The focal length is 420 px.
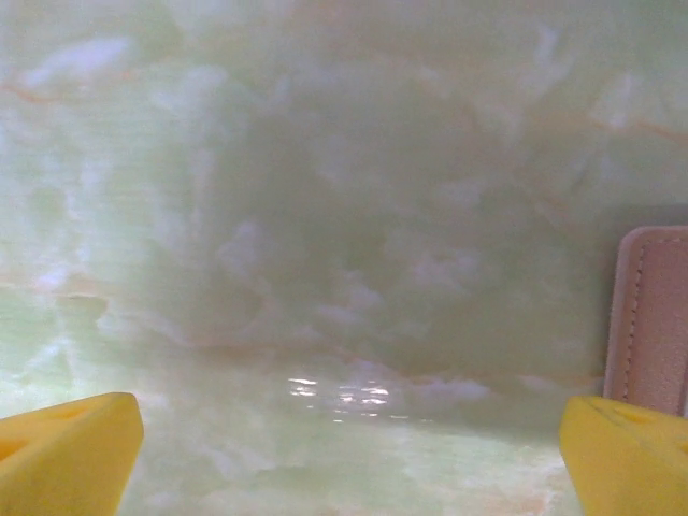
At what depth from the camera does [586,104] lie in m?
0.092

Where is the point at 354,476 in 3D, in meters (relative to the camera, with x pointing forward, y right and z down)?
(0.114, 0.003, 0.059)

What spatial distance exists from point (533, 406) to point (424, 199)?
0.192ft

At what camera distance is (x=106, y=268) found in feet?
0.370

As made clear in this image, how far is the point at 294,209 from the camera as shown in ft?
0.341

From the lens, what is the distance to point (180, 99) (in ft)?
0.338

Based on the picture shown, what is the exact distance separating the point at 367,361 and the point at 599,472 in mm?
53

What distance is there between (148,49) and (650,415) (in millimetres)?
133

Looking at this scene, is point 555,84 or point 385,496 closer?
point 555,84

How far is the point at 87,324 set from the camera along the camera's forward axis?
0.116 metres

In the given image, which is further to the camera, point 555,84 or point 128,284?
point 128,284

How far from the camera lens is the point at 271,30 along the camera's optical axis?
9.8 centimetres

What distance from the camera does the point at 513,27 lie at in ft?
0.299

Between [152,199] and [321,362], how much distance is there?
6.1 centimetres

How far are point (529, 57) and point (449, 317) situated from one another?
0.202ft

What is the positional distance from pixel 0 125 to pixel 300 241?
0.085 metres

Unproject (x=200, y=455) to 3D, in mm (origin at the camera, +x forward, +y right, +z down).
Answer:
(119, -41, 56)

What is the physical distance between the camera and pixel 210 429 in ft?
0.384

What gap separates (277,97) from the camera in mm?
100

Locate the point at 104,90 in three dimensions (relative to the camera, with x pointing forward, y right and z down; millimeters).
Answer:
(105, -60, -42)
